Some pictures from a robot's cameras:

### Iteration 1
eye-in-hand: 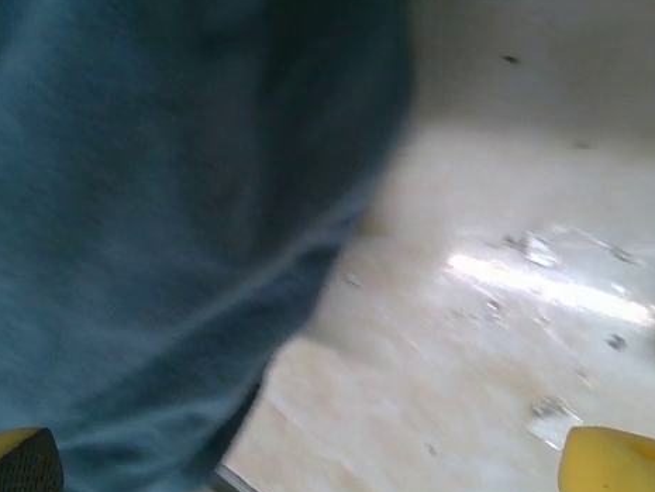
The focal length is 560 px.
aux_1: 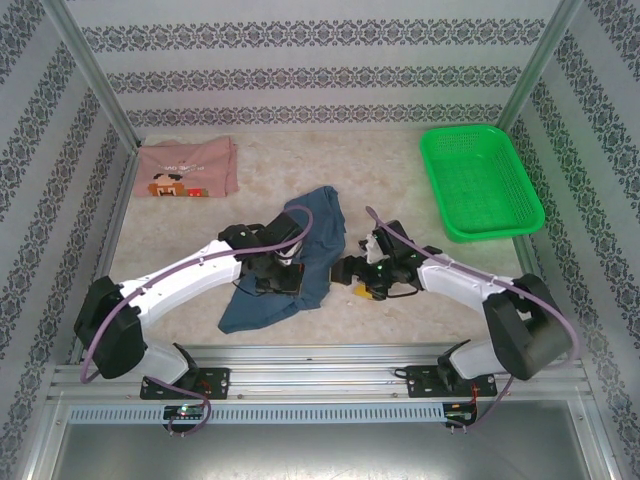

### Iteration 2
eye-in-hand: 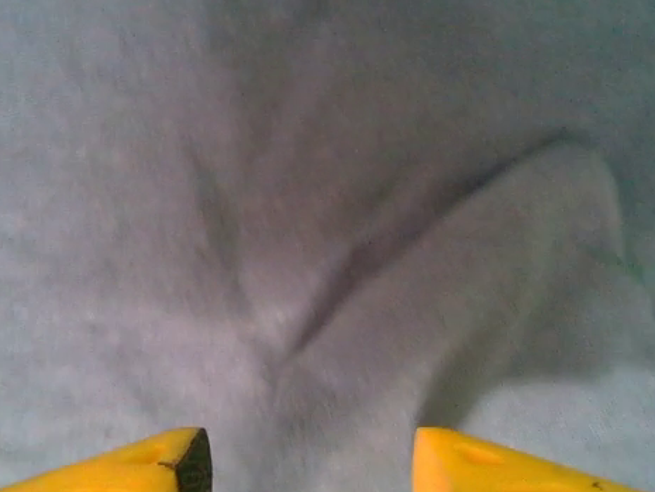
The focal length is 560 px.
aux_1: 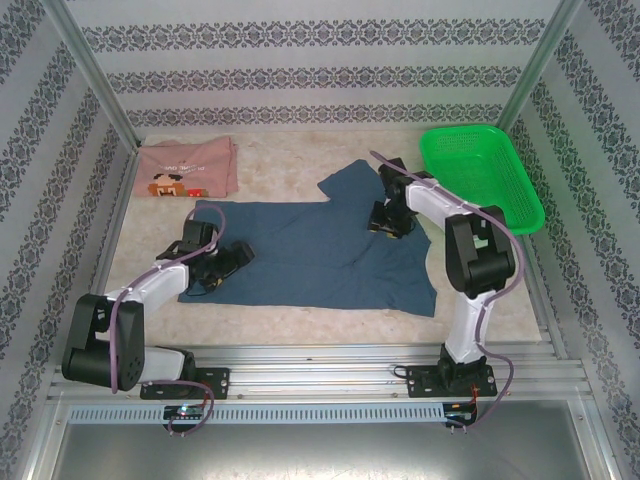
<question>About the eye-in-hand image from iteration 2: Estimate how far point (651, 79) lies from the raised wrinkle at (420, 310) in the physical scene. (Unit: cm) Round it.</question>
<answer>5 cm.</answer>
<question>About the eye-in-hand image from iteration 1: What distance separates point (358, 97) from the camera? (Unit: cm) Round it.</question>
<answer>12 cm.</answer>
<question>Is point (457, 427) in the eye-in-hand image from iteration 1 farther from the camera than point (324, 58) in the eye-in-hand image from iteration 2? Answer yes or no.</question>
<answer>Yes.</answer>
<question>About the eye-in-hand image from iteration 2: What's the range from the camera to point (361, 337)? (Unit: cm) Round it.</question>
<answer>11 cm.</answer>
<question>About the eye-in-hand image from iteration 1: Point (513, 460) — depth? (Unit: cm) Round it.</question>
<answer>14 cm.</answer>
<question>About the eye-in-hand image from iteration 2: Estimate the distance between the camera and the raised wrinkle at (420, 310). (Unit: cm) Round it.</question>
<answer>11 cm.</answer>
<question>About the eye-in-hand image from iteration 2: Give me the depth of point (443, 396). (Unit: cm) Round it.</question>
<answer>11 cm.</answer>
